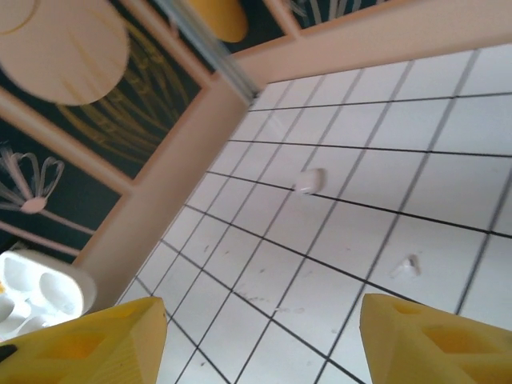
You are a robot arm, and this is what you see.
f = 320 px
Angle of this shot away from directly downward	54 deg
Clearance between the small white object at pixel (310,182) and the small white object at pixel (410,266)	186 mm
